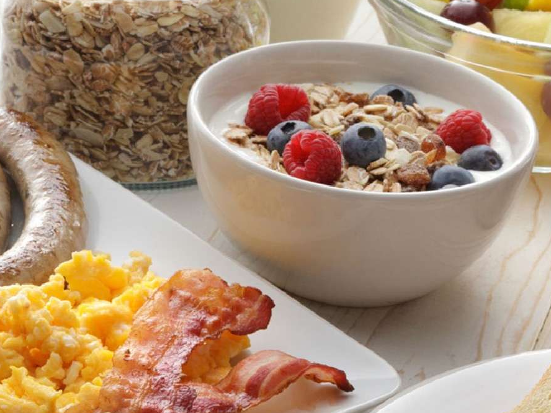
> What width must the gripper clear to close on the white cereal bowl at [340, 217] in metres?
Somewhere near 0.120 m.
